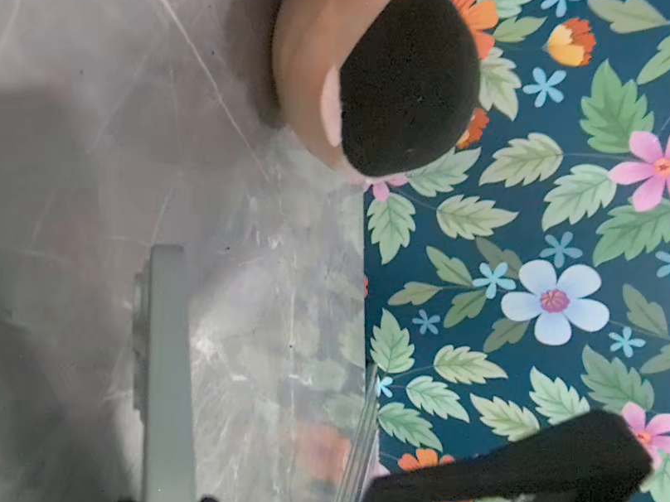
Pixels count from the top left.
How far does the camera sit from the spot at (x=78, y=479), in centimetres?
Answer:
15.0cm
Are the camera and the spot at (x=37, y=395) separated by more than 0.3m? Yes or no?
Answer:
No
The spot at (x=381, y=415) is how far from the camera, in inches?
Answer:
30.0in
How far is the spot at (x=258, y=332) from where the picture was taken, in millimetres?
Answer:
296mm
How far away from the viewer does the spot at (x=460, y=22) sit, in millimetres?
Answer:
273mm
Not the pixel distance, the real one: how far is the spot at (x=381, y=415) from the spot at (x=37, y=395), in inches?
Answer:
26.1in
